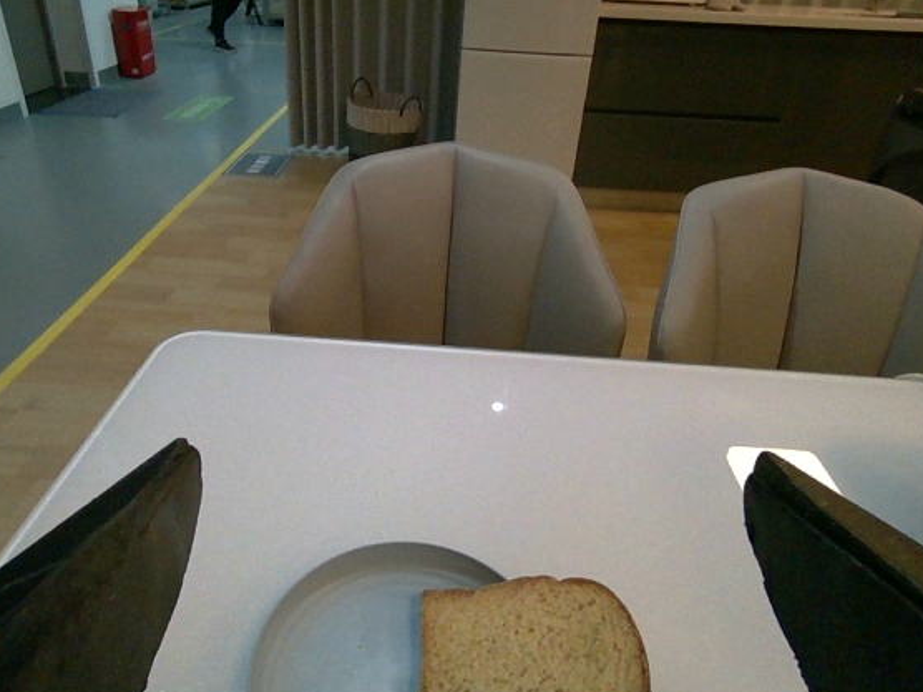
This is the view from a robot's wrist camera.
How far are the tips of the gripper jaws from the bread @ column 537, row 643? Roughly is fine. 37 centimeters
is the plate @ column 337, row 651 more right than the gripper fingers
(Y/N) N
How far above or below the gripper's pointing line does the plate @ column 337, row 651 sit in the in-hand camera? Roughly is fine. down 35 centimeters
